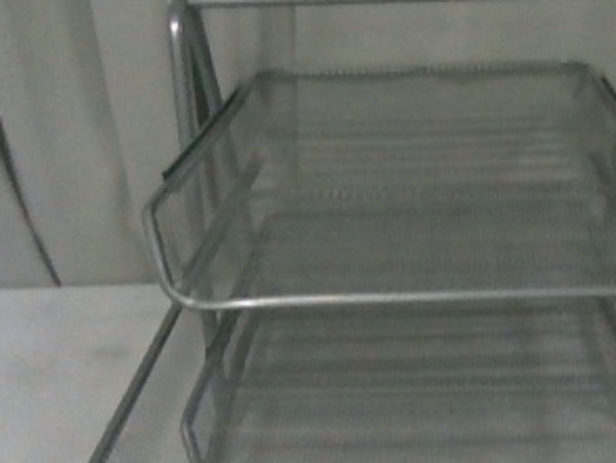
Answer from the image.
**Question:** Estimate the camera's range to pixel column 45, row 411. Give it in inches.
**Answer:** Looks like 24.0 inches.

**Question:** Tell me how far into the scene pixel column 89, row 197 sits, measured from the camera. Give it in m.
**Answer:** About 0.751 metres.

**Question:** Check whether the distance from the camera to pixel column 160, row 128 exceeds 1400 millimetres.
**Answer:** no

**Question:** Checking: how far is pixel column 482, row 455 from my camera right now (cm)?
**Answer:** Maybe 51.1 centimetres.

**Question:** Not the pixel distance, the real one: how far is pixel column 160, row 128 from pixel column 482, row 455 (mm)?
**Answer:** It's about 371 millimetres.

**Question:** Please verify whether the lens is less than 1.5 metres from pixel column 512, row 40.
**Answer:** yes

